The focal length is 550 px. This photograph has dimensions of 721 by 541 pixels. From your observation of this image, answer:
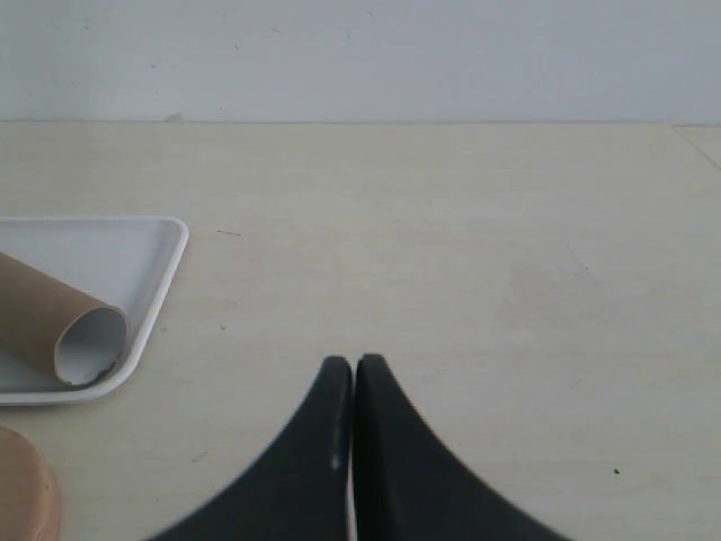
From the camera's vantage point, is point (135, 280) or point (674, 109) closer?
point (135, 280)

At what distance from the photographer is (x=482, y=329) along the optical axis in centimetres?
37.6

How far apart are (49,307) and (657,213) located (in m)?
0.477

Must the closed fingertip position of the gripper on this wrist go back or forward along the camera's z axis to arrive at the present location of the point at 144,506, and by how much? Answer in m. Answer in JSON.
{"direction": "forward", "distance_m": 0.157}

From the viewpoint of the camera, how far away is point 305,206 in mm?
510

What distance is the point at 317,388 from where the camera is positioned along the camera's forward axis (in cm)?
9.9

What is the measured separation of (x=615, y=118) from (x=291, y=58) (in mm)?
379

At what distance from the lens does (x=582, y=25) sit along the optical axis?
0.589 meters

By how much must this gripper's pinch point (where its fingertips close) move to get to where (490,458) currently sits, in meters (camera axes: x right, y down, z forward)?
(0.070, 0.080, 0.176)

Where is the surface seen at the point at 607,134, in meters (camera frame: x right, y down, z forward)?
(0.280, -0.126, 0.629)

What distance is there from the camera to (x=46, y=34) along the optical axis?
0.619 metres

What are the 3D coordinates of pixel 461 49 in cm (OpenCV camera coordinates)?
(11.2, -21.6, 60.9)

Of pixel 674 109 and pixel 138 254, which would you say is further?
pixel 674 109

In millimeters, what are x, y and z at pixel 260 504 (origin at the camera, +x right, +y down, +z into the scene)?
(-11, 30, 65)

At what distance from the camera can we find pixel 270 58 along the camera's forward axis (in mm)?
624

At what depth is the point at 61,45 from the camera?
0.626 metres

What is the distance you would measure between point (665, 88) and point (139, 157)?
22.94 inches

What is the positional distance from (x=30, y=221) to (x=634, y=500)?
0.487 meters

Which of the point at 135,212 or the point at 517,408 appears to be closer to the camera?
the point at 517,408

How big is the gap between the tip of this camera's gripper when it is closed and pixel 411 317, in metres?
0.269

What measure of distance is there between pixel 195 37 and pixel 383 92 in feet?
0.709

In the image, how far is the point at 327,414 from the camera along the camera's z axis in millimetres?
90

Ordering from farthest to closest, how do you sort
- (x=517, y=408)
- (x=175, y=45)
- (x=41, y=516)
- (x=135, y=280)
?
(x=175, y=45), (x=135, y=280), (x=517, y=408), (x=41, y=516)

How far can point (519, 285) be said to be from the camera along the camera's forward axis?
1.356ft

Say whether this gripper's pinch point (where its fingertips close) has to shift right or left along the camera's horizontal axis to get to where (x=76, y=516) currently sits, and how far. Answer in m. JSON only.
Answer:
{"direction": "left", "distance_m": 0.137}

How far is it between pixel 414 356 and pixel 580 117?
1.410ft

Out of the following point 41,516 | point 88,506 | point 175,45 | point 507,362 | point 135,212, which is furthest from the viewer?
point 175,45
